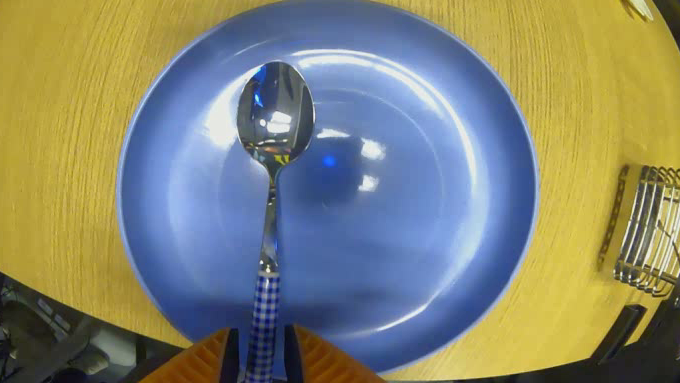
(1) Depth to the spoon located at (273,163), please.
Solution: 146 mm
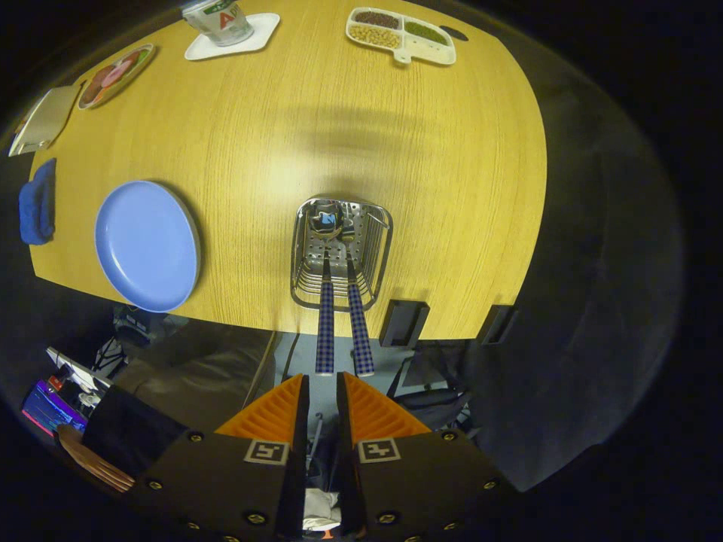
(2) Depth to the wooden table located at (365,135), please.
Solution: 237 mm
